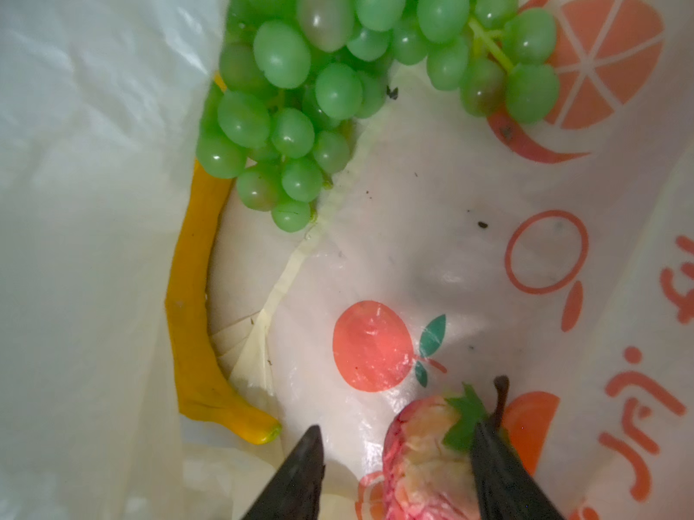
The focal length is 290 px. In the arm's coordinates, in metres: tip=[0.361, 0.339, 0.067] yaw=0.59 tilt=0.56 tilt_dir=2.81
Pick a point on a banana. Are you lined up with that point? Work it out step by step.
Banana: at (210, 399)
Going straight down, the gripper lands at: (414, 399)
Error right in the image ≈ -0.123 m
Error up in the image ≈ -0.021 m
Image right, in the arm's axes = (cos(yaw), sin(yaw)) = (cos(0.59), sin(0.59)) = (0.831, 0.556)
Image up, in the arm's axes = (-sin(yaw), cos(yaw)) = (-0.556, 0.831)
Move = error right × image right + error up × image up = -0.123 × (0.831, 0.556) + (-0.021) × (-0.556, 0.831) = (-0.091, -0.086) m
Target = tip + move = (0.361, 0.339) + (-0.091, -0.086) = (0.270, 0.253) m
Length of the move = √((-0.091)² + (-0.086)²) = 0.125 m
Lined up (within 0.02 m)? 0.125 ≥ 0.02, so no
